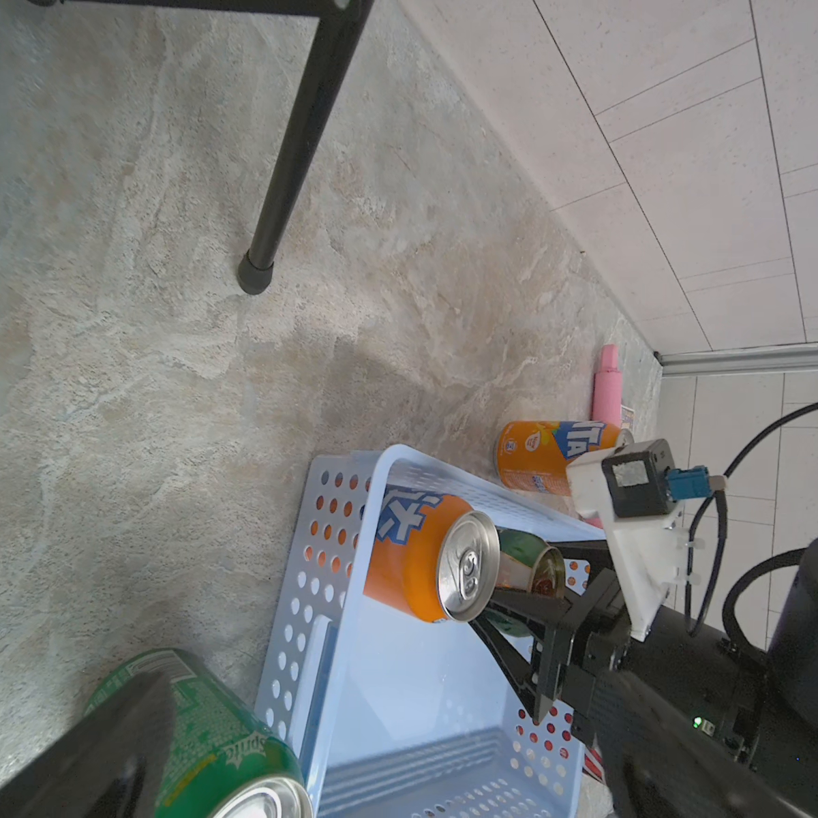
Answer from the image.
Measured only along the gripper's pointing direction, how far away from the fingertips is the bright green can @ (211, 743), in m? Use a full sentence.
Counting only the direction the gripper points, the bright green can @ (211, 743) is ahead of the jaw tips by 0.039 m.
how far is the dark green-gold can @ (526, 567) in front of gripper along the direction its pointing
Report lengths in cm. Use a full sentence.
Looking down the gripper's axis, the fingertips are behind the dark green-gold can @ (526, 567) by 15.9 cm.
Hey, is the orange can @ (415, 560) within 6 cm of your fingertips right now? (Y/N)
N
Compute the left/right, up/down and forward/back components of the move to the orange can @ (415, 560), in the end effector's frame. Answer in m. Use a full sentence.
Measured from the fingertips in the gripper's own frame, the orange can @ (415, 560) lies 0.014 m to the right, 0.068 m down and 0.112 m forward.
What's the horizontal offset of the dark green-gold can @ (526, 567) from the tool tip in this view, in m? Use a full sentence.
The lateral move that lines the hand up with the dark green-gold can @ (526, 567) is 0.089 m to the right.
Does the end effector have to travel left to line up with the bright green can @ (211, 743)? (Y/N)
Y
